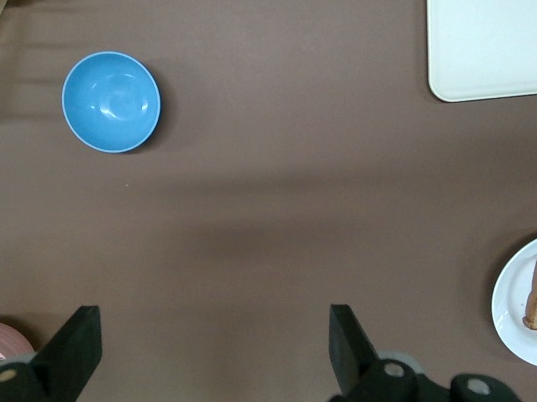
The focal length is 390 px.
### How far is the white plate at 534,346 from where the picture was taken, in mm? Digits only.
574

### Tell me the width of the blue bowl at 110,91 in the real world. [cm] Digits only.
13.6

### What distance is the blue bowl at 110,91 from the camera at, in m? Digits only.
0.552

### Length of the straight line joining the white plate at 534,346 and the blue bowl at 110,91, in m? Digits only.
0.729

